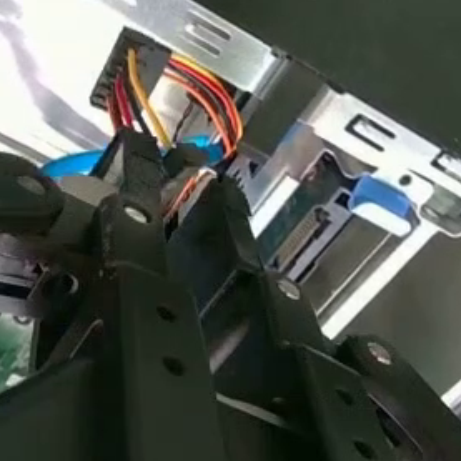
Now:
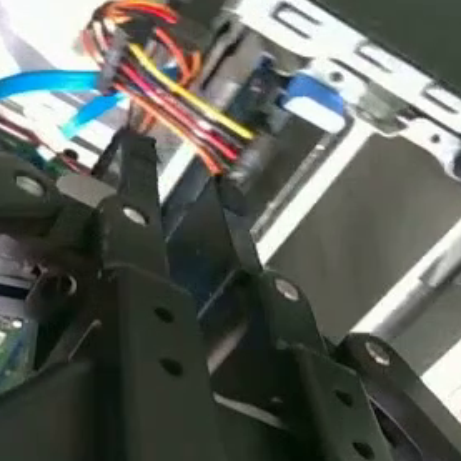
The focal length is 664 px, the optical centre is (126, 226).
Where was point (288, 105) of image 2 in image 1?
[352, 206]
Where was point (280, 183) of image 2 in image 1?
[337, 281]
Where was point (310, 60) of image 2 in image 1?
[380, 168]
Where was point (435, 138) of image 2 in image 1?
out of view
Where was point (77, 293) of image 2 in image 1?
on the gripper
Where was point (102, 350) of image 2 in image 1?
on the gripper
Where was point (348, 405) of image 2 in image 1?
on the gripper
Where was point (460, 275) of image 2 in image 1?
out of view
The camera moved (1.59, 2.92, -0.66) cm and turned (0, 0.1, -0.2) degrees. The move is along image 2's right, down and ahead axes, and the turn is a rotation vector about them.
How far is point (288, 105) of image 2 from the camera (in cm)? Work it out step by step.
In image 1: (352, 206)
Lens distortion: small
Without the rotation = (352, 206) rotated by (0, -0.1, 0.2) degrees = (351, 207)
Shift in y = 207 - 105 = 102 px
Pixels from centre = 207 - 226 = -19 px
Depth = (focal length * move down - pixels from centre * move ahead) / shift = (664 * 2.92 - (-19) * (-0.66)) / 102 = (1938.88 - 12.54) / 102 = 1926.34 / 102 = 18.9 cm
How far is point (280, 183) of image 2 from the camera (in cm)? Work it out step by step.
In image 1: (337, 281)
Lens distortion: small
Without the rotation = (337, 281) rotated by (0, -0.1, 0.2) degrees = (336, 282)
Shift in y = 282 - 183 = 99 px
Pixels from centre = 282 - 226 = 56 px
Depth = (focal length * move down - pixels from centre * move ahead) / shift = (664 * 2.92 - 56 * (-0.66)) / 99 = (1938.88 - (-36.96)) / 99 = 1975.84 / 99 = 20.0 cm
